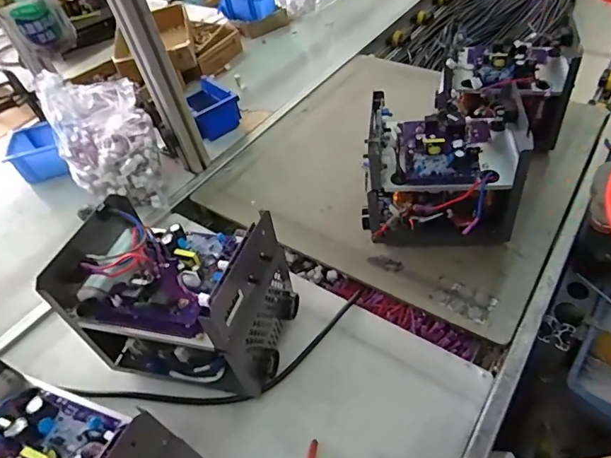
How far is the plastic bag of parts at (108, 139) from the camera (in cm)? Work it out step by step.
Opposite edges: (39, 74), (163, 208)
Actual span ≈ 31.9 cm
Apparent span = √((163 − 39)² + (208 − 74)²) = 183 px
Focal length ≈ 450 px
Distance = focal length × actual span / apparent span = 450 × 31.9 / 183 = 78.4 cm
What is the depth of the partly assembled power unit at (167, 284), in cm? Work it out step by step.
Opposite edges: (39, 295), (298, 295)
Actual span ≈ 32.3 cm
Apparent span = 298 − 39 = 259 px
Distance = focal length × actual span / apparent span = 450 × 32.3 / 259 = 56.1 cm
